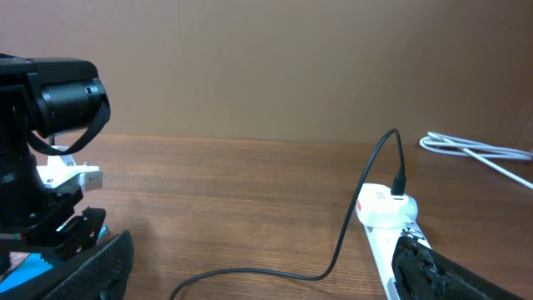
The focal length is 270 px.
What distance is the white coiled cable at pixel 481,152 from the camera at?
23.5 inches
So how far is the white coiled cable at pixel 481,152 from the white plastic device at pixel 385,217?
17.3 inches
